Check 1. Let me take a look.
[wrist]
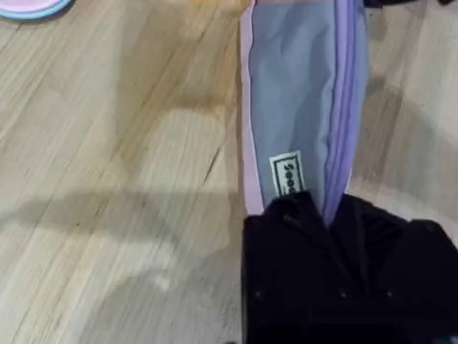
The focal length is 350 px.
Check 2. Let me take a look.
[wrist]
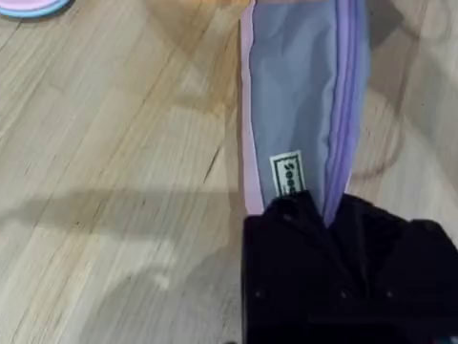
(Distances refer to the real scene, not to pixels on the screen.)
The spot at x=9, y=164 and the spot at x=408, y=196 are 30.6 cm apart.
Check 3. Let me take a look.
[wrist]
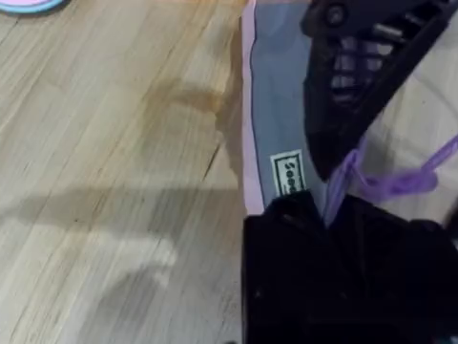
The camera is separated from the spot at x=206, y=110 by 27.2 cm.
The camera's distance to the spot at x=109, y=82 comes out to 26.2 cm.
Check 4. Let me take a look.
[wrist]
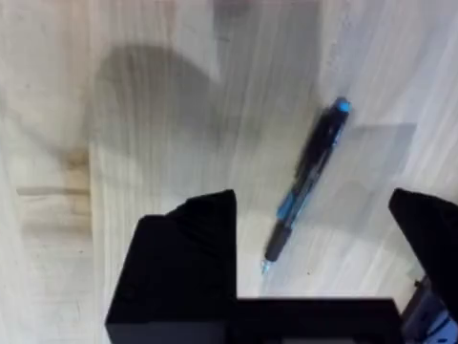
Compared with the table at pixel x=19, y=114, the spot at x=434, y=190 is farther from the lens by 6.2 cm.
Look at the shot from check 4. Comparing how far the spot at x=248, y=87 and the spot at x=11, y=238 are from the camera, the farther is the spot at x=11, y=238.
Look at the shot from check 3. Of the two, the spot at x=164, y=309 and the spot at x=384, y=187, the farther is the spot at x=384, y=187.
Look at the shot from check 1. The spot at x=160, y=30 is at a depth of 28.2 cm.
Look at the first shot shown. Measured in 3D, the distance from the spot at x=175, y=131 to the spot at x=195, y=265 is 10.0 cm.
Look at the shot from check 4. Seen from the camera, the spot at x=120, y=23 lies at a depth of 18.7 cm.
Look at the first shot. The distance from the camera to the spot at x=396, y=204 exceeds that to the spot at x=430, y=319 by 19.6 cm.
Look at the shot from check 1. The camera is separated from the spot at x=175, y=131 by 26.6 cm.
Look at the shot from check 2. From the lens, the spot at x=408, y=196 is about 29.1 cm away.
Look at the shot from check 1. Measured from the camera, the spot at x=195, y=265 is 24.7 cm away.
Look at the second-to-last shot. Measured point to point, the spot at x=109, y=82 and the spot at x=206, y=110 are 7.5 cm apart.
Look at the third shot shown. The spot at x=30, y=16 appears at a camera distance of 26.1 cm.
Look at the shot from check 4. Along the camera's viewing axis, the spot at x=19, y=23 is 18.2 cm out.
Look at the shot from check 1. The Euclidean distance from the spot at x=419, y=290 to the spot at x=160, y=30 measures 25.9 cm.
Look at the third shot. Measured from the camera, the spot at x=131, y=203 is 24.6 cm away.
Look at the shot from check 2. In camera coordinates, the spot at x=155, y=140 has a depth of 26.1 cm.
